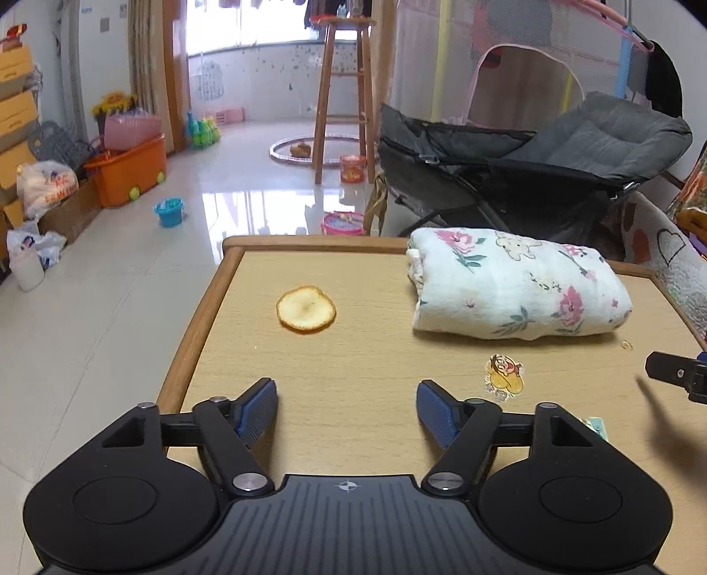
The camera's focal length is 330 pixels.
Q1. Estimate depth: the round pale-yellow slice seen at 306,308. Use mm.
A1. That's 251 mm.

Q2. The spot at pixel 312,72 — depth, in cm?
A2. About 298.0 cm.

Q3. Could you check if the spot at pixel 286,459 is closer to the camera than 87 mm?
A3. Nope

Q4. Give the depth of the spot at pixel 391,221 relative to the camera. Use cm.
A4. The depth is 129.5 cm.

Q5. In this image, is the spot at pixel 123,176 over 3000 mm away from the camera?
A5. Nope

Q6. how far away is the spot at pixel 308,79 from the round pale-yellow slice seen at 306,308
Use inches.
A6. Around 148.4 in, point to point.

